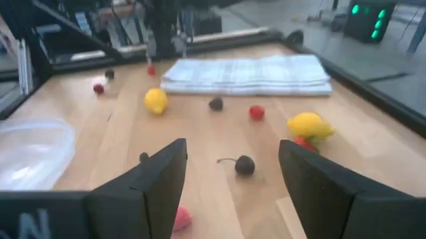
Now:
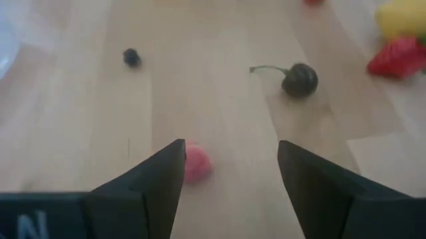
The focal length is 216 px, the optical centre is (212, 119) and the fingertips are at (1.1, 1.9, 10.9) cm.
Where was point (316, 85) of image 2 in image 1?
[254, 168]
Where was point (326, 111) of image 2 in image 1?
[263, 183]
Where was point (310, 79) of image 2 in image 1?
[250, 165]
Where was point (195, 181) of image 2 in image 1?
[179, 229]
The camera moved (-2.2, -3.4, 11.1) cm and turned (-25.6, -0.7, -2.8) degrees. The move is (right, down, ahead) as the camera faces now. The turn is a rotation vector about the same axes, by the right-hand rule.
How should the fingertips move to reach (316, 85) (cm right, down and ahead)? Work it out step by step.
Match in image 1: (254, 168)
Lens distortion: small
With the camera's turn undone = (254, 168) rotated by (25.6, 0.7, 2.8) degrees = (257, 72)
Shift in x = 257 - 316 = -59 px
Pixels from centre = 257 - 212 = 45 px
Depth = (focal length * move right - pixels from centre * move ahead) / shift = (216 * (-2.2) - 45 * 11.1) / (-59) = (-475.2 - 499.5) / (-59) = -974.7 / (-59) = 16.5 cm
Right of the camera = (x - centre x) * depth / focal length = (316 - 212) * 16.5 / 216 = 7.9 cm
Down from the camera = (y - centre y) * depth / focal length = (85 - 119) * 16.5 / 216 = -2.6 cm
From the fingertips = (right, down, depth) - fingertips = (7.9, -2.6, 16.5) - (1.1, 1.9, 10.9) = (6.8, -4.5, 5.6) cm
Between the fingers? no
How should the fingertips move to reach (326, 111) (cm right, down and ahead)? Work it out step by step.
Match in image 1: (263, 183)
Lens distortion: small
With the camera's turn undone = (263, 183) rotated by (25.6, 0.7, 2.8) degrees = (263, 87)
Shift in x = 263 - 326 = -63 px
Pixels from centre = 263 - 212 = 51 px
Depth = (focal length * move right - pixels from centre * move ahead) / shift = (216 * (-2.2) - 51 * 11.1) / (-63) = (-475.2 - 566.1) / (-63) = -1041.3 / (-63) = 16.5 cm
Right of the camera = (x - centre x) * depth / focal length = (326 - 212) * 16.5 / 216 = 8.7 cm
Down from the camera = (y - centre y) * depth / focal length = (111 - 119) * 16.5 / 216 = -0.6 cm
From the fingertips = (right, down, depth) - fingertips = (8.7, -0.6, 16.5) - (1.1, 1.9, 10.9) = (7.6, -2.5, 5.6) cm
Between the fingers? no
